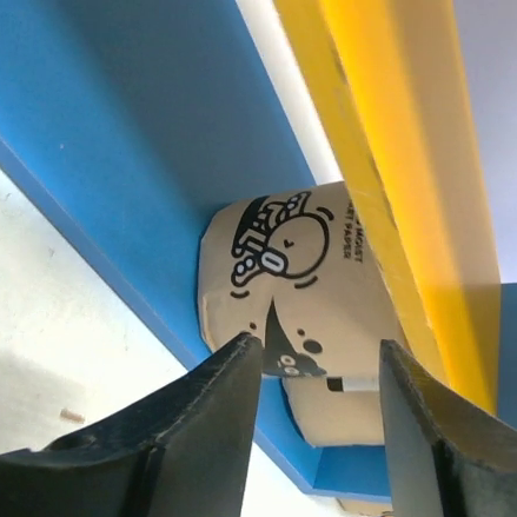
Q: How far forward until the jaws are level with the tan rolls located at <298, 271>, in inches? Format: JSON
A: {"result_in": 3.3}
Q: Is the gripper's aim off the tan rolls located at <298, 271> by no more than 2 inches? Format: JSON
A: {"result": false}
